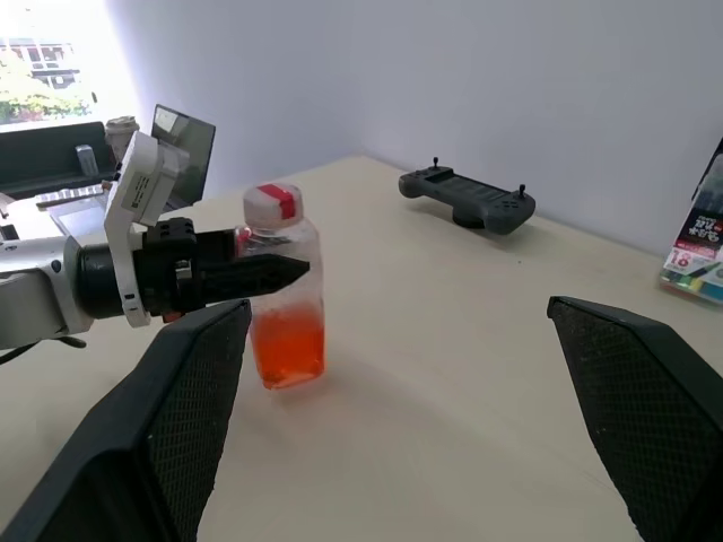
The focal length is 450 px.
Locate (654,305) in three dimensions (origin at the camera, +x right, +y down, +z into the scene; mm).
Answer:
(337, 39, 500)

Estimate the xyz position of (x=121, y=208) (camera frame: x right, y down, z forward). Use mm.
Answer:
(-141, -38, 265)

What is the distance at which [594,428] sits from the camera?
8.5 centimetres

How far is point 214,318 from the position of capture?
0.273 ft

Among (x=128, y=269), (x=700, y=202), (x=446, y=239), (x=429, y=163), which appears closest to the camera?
(x=128, y=269)

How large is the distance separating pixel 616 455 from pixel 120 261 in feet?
0.916

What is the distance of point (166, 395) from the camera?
6.3 centimetres

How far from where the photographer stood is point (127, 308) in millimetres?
282

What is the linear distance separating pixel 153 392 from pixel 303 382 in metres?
0.336

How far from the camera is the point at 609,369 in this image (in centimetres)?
8.0

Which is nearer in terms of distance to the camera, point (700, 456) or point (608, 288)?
point (700, 456)

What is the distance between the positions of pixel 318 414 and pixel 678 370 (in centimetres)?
32.4

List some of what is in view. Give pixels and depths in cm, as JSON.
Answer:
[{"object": "orange-red drink", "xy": [290, 344], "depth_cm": 35.8}]

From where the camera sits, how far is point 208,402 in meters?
0.076

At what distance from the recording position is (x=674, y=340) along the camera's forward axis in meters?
0.073

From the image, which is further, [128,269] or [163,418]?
[128,269]

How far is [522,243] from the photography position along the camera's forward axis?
624 millimetres

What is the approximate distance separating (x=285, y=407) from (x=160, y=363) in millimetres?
317
